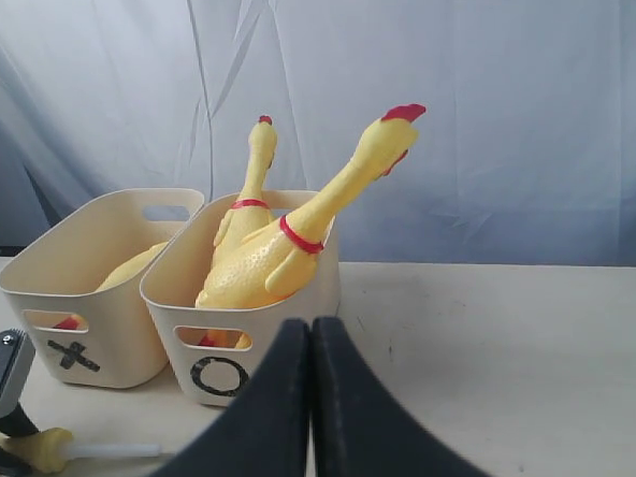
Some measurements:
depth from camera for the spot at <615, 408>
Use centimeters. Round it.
Depth: 52 cm.
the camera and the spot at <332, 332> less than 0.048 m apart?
no
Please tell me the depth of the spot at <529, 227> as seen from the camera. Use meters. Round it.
Roughly 0.84 m from the viewpoint.
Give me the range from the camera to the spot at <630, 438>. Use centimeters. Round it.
It's roughly 49 cm from the lens.
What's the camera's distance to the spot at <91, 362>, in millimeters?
That's 595 mm.
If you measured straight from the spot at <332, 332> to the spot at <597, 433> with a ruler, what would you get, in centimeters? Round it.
It comes to 49 cm.
